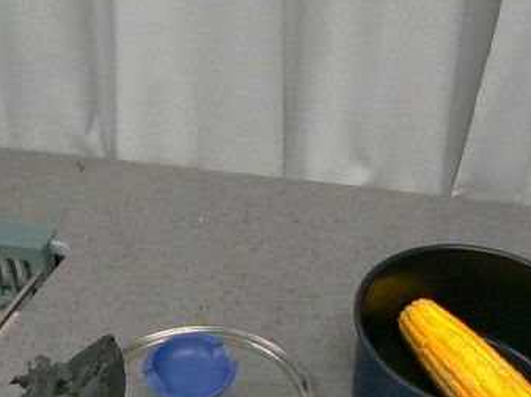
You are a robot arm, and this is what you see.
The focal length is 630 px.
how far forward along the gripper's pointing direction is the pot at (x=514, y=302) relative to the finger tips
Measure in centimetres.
31.4 cm.
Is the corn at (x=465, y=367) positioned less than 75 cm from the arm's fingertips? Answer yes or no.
Yes.
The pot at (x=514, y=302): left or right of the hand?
Right.
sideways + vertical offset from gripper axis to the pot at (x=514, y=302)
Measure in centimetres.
13.7 cm right, then 21.0 cm down.
